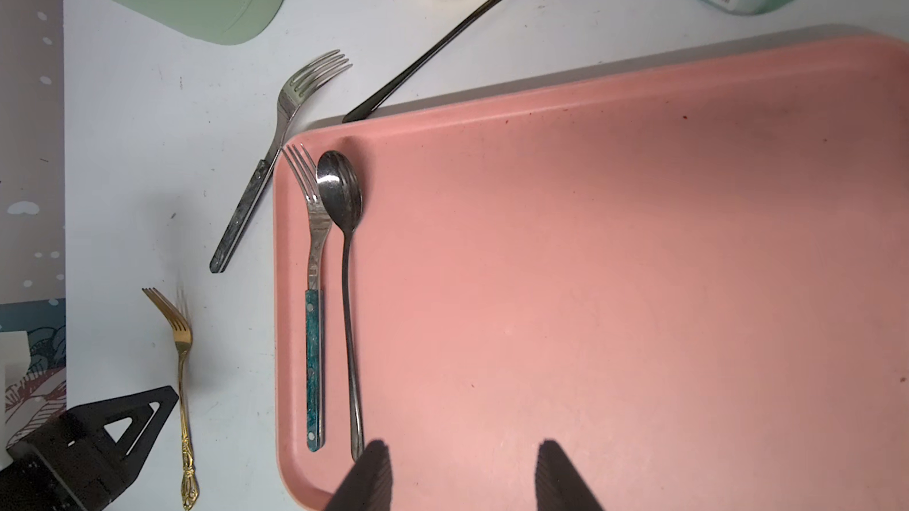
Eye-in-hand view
The distance separating the fork at 314,317 from the fingertips is 22.8 cm.
Measured against the claw, the spoon at 338,192 lies left.
The image puts the spoon at 338,192 at a depth of 27.8 cm.
